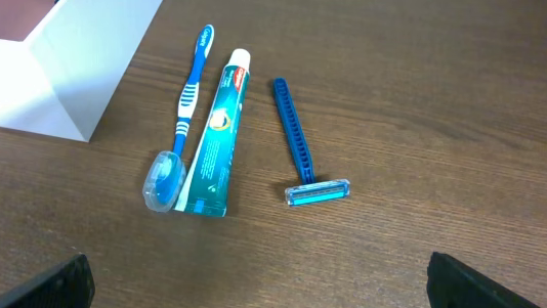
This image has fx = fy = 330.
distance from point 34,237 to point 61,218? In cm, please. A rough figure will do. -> ~2cm.
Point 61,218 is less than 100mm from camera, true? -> No.
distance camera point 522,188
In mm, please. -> ~261mm.
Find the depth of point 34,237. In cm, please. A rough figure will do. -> ~20cm.
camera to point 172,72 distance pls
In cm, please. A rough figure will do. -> ~28cm.
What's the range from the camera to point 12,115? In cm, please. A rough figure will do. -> ~22cm.
